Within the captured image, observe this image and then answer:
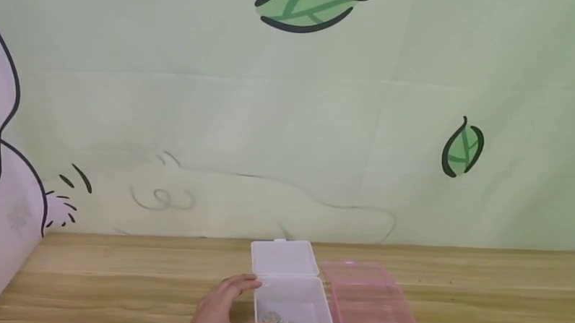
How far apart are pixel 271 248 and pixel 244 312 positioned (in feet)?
0.369

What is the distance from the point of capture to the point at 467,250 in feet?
2.359

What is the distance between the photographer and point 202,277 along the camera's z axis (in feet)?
2.026

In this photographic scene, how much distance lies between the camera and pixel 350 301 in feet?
1.940

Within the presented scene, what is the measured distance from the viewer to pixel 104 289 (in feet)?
1.849

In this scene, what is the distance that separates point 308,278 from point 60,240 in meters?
0.451

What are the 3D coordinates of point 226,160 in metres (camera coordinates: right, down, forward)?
(-0.098, -0.003, 0.595)

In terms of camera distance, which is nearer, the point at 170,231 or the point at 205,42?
the point at 205,42

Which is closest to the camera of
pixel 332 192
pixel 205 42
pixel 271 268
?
pixel 205 42

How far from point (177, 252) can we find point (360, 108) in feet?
1.357

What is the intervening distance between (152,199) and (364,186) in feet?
1.192

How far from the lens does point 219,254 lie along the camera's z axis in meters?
0.668

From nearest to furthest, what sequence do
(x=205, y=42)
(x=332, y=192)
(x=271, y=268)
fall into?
(x=205, y=42)
(x=271, y=268)
(x=332, y=192)

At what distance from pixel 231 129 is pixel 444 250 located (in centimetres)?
45.7

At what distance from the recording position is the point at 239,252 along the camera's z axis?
0.678 m

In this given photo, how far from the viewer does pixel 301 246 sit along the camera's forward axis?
61.1 centimetres

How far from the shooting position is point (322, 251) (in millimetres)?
697

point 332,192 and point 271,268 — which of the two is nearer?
point 271,268

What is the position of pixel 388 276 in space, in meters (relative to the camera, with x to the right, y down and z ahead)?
(0.159, 0.205, 0.629)

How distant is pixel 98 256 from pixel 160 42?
422 millimetres

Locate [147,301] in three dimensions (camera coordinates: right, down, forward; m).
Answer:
(-0.217, 0.243, 0.557)

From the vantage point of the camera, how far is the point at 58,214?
63.7 centimetres
